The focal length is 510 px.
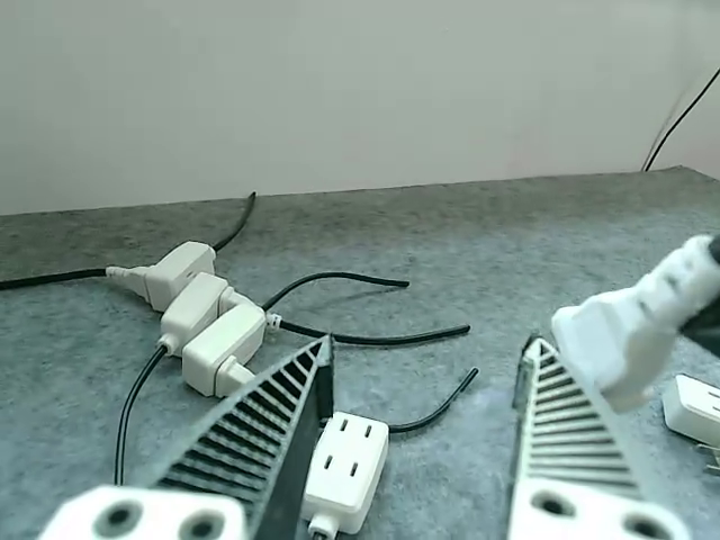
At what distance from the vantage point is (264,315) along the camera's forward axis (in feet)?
0.962

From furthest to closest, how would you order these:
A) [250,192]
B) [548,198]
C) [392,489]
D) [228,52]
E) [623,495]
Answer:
[548,198], [250,192], [228,52], [392,489], [623,495]

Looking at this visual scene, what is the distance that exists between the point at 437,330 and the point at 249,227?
18.8cm

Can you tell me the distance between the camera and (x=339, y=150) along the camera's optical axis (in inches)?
19.19

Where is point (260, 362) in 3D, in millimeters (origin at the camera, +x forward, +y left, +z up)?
(297, 58, -54)

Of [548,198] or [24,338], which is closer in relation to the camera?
[24,338]

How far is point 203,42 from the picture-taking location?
39.7 cm

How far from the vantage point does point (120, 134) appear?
0.409 metres

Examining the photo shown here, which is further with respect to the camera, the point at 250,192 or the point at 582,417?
the point at 250,192

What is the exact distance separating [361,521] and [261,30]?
36.4cm

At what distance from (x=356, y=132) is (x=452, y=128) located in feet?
0.355

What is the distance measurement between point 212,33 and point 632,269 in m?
0.396

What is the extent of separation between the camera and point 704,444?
0.916 feet

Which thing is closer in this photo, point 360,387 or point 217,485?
point 217,485

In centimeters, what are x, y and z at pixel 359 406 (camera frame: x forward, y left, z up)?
(27.8, 0.0, -7.4)

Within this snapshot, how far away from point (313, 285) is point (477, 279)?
13.0 cm

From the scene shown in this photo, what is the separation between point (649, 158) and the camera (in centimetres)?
66.0

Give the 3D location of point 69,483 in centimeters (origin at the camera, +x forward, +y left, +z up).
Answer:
(22.4, 12.8, -9.4)

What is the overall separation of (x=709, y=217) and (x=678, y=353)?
283 mm

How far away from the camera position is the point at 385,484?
23.8 centimetres

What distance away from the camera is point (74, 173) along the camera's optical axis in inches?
16.20

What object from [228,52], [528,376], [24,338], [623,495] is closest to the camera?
[623,495]

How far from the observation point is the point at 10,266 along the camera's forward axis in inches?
13.86
